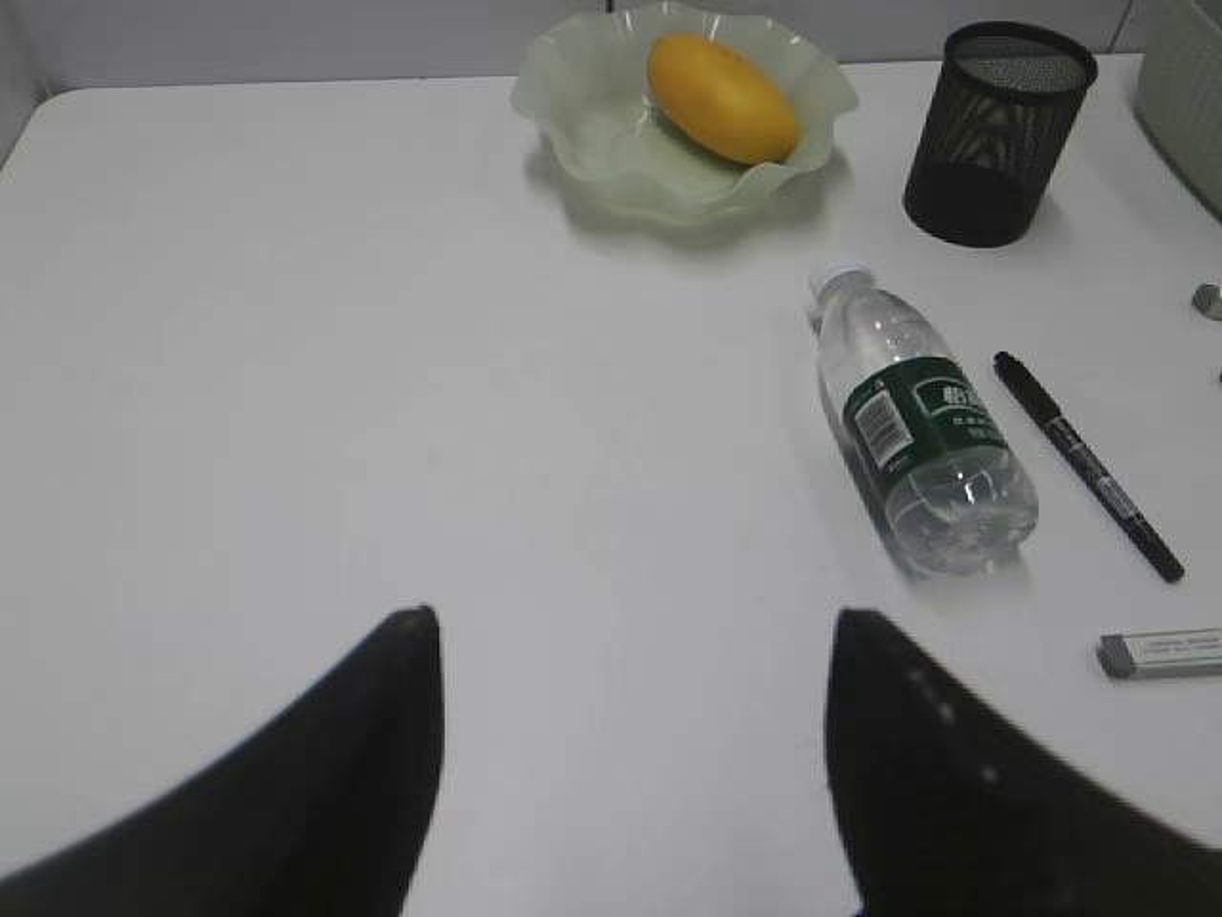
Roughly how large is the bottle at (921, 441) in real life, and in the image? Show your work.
Actual size ≈ 16.3 cm
Opposite edges: (838, 274), (985, 568)
Apparent size = √((985 - 838)² + (568 - 274)²) = 329 px
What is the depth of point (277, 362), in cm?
48.8
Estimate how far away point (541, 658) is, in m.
0.382
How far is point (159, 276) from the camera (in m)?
0.529
